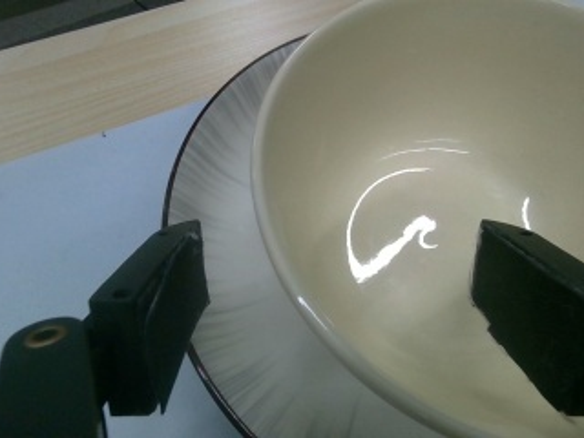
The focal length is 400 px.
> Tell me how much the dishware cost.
I can't tell the price from a photo.
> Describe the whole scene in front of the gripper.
A glossy cream bowl sits on a pale plate with a dark rim and streaky markings. Beneath them is a light bluish-white surface, with a strip of light wood grain behind it. Two dark gripper fingers reach in from the left and right, the right one over the inside of the bowl.
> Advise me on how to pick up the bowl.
Grip its wall gently but firmly at the rim, since the glossy surface may be slippery, and lift it straight up so it doesn't knock the plate.
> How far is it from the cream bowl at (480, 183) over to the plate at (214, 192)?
Approx. 101 mm
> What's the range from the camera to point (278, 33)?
Approx. 233 mm
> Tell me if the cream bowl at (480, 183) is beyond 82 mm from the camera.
Yes
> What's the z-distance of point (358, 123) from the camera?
Approx. 132 mm
